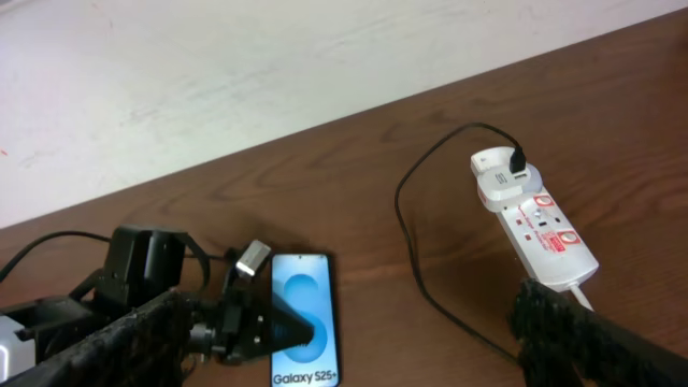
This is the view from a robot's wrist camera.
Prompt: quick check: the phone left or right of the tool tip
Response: left

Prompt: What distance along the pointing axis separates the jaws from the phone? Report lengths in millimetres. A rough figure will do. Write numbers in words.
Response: two hundred four millimetres

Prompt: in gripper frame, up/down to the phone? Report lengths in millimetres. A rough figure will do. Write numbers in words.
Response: two hundred seventy-two millimetres down

